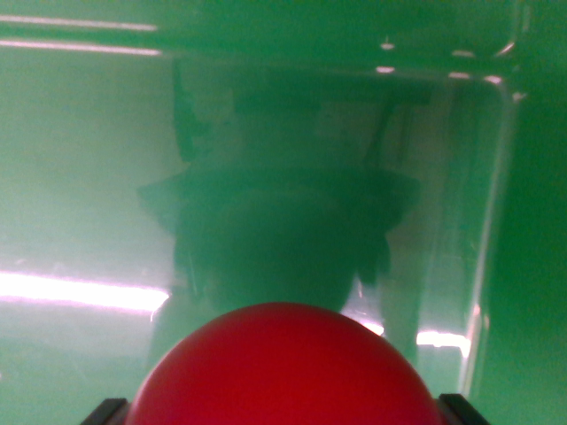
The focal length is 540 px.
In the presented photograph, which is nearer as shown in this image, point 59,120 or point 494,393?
point 59,120

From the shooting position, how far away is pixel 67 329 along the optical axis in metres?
0.187

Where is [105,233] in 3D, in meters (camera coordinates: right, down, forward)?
(-0.059, 0.005, 0.177)

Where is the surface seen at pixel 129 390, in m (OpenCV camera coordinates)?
(-0.056, 0.062, 0.194)

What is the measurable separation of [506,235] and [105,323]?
0.137m

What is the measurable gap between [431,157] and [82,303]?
4.90 inches

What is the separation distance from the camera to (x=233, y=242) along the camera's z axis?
17.9cm

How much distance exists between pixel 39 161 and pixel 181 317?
0.068m

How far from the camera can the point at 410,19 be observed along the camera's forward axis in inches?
6.25

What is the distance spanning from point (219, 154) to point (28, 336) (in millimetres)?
92

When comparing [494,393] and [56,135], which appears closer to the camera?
[56,135]

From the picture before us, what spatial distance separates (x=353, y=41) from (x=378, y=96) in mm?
18

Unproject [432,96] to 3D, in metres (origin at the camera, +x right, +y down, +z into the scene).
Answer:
(0.044, -0.037, 0.166)

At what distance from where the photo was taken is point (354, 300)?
18.6cm

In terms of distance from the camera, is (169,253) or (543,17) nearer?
(543,17)

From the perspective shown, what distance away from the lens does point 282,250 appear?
0.590ft

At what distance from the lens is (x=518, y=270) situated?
0.581 ft

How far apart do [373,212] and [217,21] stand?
76mm

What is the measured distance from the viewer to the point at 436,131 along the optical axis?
0.555 ft

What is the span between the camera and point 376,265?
0.182 m

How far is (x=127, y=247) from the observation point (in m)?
0.178
